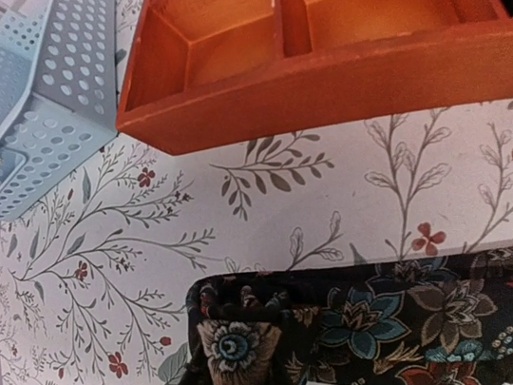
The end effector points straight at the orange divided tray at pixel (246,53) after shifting 0.5 cm to the right and 8.3 cm up.
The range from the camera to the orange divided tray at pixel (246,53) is 18.5 cm.
